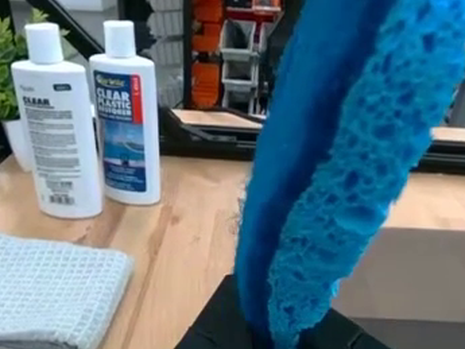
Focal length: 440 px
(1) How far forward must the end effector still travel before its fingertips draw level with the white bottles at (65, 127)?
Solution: About 299 mm.
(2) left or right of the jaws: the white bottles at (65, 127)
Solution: Left.
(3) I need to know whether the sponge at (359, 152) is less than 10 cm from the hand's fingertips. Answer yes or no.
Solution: Yes.
